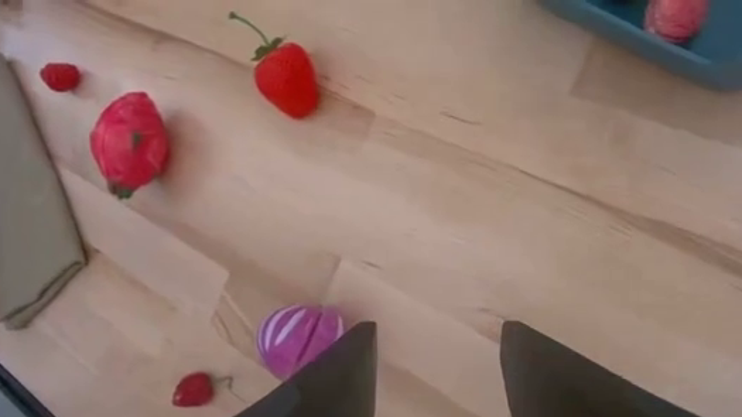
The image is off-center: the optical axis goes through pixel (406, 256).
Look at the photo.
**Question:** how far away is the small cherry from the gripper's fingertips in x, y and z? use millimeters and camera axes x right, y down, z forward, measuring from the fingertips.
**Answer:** (-153, 72, 206)

